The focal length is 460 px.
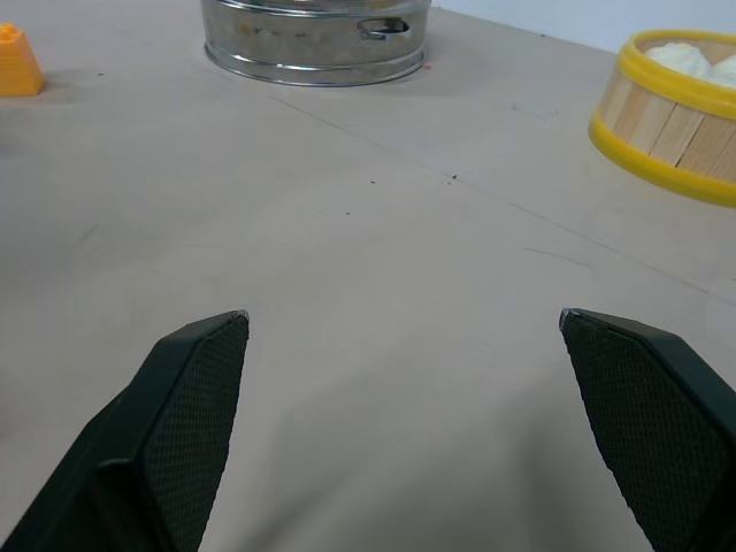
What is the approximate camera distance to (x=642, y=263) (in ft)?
0.725

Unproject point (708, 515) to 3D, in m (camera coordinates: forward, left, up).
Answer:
(0.060, -0.047, -0.032)

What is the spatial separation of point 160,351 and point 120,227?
0.579 ft

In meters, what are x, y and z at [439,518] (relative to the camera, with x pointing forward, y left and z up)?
(0.121, -0.021, -0.065)

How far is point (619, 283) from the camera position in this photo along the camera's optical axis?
0.684 feet

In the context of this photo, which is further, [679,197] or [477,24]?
[477,24]

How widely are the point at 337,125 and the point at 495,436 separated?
0.819 ft

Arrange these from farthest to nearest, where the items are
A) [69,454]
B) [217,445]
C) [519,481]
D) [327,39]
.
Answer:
[327,39], [519,481], [217,445], [69,454]

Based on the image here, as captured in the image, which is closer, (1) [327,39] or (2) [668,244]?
(2) [668,244]

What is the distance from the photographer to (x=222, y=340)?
3.30 inches

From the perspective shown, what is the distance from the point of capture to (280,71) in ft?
1.248

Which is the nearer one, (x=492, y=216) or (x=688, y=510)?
(x=688, y=510)

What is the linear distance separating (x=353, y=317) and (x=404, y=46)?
1.068 ft

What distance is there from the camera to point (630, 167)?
0.959ft

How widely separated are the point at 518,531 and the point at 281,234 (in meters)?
0.160

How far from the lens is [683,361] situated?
0.070 m

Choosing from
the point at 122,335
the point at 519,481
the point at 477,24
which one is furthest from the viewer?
the point at 477,24

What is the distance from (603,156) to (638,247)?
4.05 inches

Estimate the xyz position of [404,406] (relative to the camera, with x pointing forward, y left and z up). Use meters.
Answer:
(0.149, -0.014, -0.043)

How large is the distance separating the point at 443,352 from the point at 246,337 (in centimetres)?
9.0

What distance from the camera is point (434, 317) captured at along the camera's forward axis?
0.184 m

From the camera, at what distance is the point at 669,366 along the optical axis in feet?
0.226

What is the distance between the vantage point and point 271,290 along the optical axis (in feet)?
0.632
